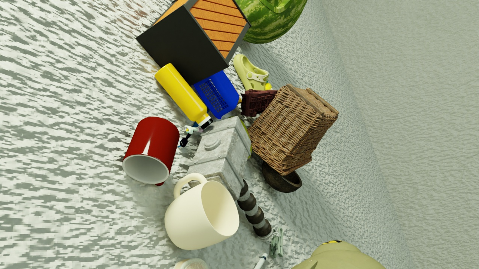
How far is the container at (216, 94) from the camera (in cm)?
80.9
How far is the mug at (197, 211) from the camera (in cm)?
56.5
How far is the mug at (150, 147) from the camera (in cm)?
56.5
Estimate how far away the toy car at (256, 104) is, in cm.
94.6
